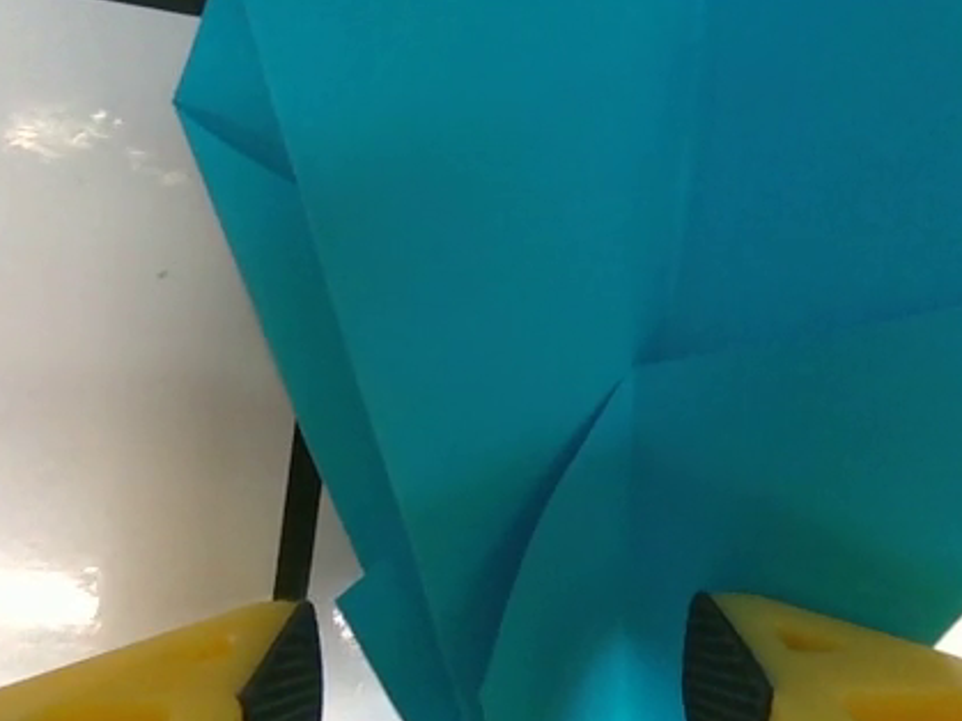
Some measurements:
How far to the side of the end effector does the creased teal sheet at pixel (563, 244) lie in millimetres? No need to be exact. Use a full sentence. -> Taken left-right from the claw, the creased teal sheet at pixel (563, 244) is located 5 mm right.
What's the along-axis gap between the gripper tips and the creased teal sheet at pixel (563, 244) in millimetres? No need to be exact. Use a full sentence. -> The forward distance from the fingertips along the approach axis to the creased teal sheet at pixel (563, 244) is 12 mm.
